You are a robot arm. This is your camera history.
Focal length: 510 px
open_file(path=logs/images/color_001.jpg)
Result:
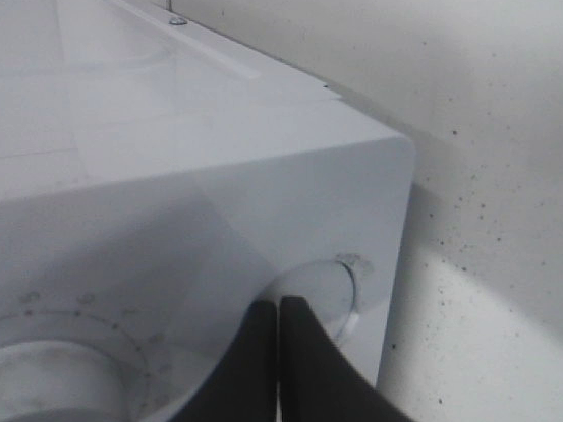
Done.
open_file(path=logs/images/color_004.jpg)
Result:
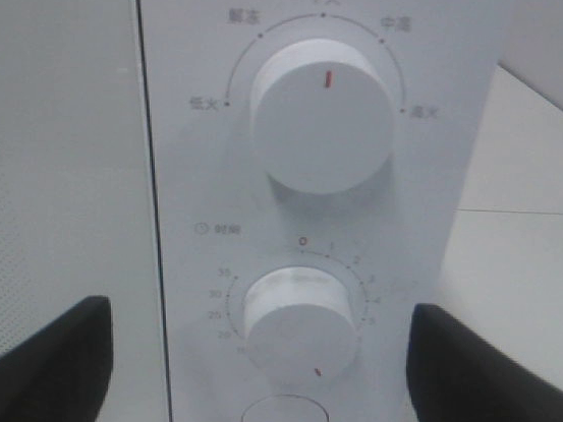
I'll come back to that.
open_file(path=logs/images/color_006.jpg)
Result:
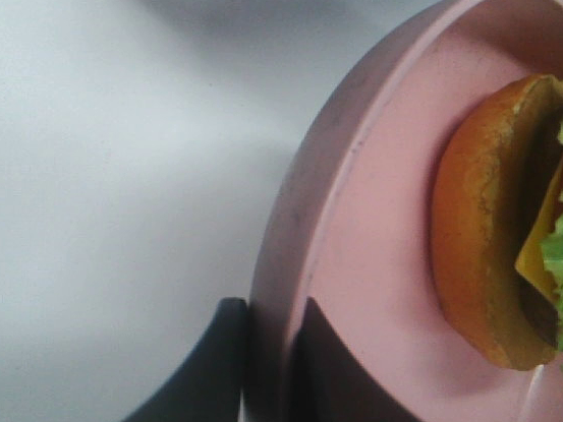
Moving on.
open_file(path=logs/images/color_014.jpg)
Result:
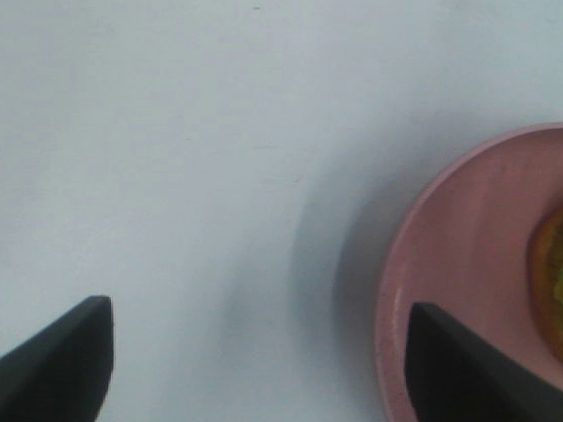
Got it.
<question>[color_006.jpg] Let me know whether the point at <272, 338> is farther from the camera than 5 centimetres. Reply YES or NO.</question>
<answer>YES.</answer>
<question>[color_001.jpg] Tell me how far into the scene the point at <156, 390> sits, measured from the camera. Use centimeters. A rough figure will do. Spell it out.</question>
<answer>Eleven centimetres.</answer>
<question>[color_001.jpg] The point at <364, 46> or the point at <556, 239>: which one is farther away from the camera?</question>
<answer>The point at <364, 46>.</answer>
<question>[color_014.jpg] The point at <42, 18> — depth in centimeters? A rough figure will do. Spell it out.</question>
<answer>Twenty-four centimetres.</answer>
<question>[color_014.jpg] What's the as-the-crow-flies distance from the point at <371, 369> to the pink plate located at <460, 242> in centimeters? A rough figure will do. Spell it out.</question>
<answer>Eight centimetres.</answer>
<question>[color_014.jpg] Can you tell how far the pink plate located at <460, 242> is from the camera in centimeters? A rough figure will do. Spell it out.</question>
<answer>Twenty-six centimetres.</answer>
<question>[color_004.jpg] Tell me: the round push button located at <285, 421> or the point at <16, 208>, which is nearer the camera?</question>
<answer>The point at <16, 208>.</answer>
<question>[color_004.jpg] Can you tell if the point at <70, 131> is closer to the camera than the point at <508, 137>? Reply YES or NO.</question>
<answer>YES.</answer>
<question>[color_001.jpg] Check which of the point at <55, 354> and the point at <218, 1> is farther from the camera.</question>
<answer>The point at <218, 1>.</answer>
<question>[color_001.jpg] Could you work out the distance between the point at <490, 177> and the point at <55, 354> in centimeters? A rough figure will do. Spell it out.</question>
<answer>Ten centimetres.</answer>
